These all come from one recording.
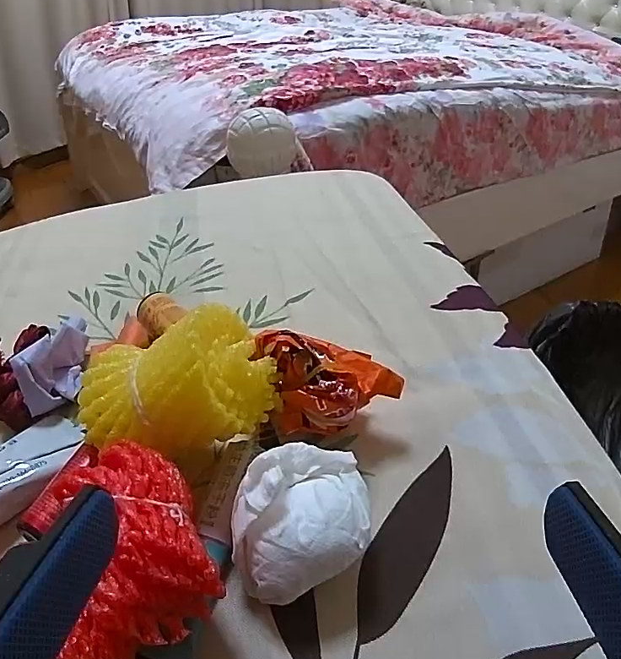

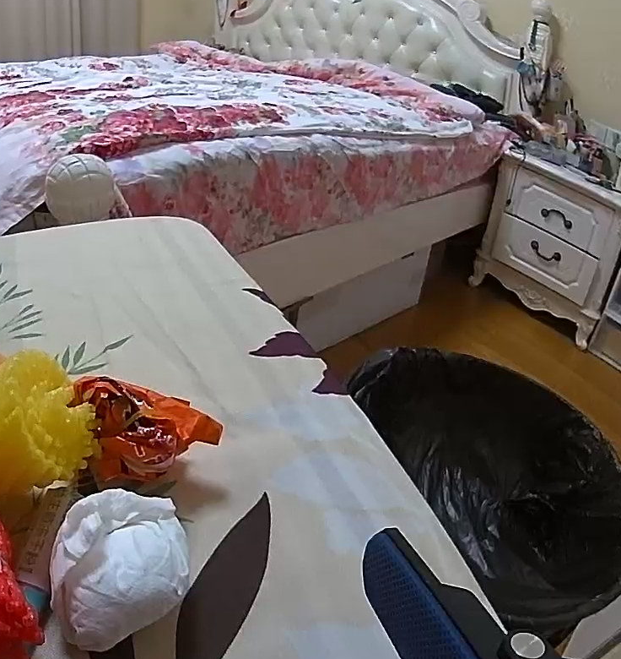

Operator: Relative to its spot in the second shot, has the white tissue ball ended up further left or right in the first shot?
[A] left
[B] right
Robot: B
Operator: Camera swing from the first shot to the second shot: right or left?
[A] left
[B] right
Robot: B
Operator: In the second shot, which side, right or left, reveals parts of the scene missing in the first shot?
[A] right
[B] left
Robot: A
